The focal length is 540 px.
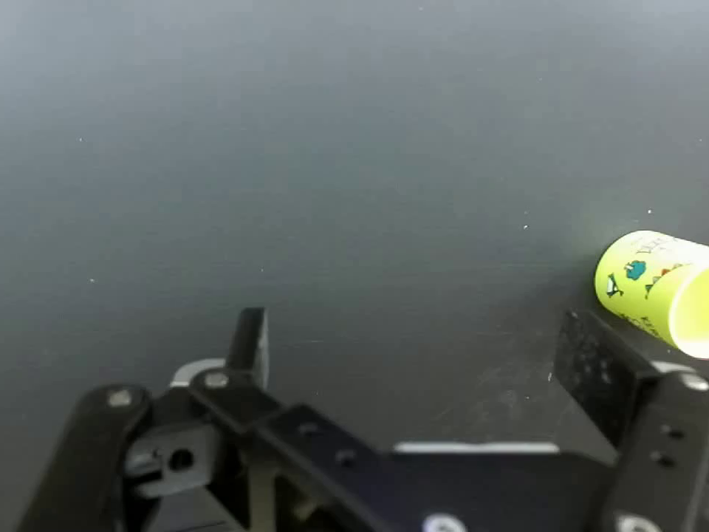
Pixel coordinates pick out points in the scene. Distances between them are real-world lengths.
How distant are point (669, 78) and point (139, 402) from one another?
0.536m

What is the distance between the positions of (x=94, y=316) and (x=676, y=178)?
0.534m

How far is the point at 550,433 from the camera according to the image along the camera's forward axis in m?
0.583

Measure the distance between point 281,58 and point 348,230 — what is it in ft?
0.491

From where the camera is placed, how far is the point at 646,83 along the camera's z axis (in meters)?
0.490

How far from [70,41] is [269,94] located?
148 mm

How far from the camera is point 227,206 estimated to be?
440 mm

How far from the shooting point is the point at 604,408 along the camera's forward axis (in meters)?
0.140

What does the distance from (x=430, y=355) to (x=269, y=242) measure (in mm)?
190

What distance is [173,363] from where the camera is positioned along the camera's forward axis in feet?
1.530

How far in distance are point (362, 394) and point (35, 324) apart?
0.295 meters

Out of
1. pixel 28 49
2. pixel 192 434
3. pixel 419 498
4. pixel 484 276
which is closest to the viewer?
pixel 419 498

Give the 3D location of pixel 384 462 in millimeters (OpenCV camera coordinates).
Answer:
(4, 30, 83)

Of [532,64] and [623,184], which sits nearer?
[532,64]

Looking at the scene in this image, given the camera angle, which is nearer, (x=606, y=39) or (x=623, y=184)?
(x=606, y=39)

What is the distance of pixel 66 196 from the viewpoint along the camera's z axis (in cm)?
40.8

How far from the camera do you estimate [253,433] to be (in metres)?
0.093

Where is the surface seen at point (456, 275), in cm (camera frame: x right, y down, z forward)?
(9.2, 0.9, 50.4)

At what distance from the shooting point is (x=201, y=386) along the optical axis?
0.111 metres

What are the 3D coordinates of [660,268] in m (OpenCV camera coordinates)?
(0.253, 0.002, 0.471)

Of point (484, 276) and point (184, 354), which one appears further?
point (484, 276)

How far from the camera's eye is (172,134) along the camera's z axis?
0.414m

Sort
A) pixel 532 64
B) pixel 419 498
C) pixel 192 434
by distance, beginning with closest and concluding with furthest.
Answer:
pixel 419 498 → pixel 192 434 → pixel 532 64
